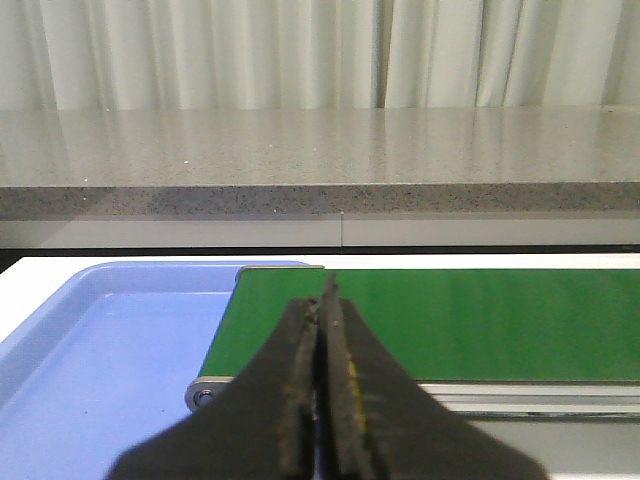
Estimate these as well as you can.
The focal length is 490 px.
- farther target (the blue tray seen at 110,340, the spot at 290,92): The spot at 290,92.
- farther target (the spot at 362,451, the spot at 205,254): The spot at 205,254.
- farther target (the spot at 335,391, the spot at 208,50): The spot at 208,50.
- farther target (the spot at 61,69, the spot at 255,408): The spot at 61,69.
- direct distance the blue tray seen at 110,340–the spot at 205,254: 8.1 inches.
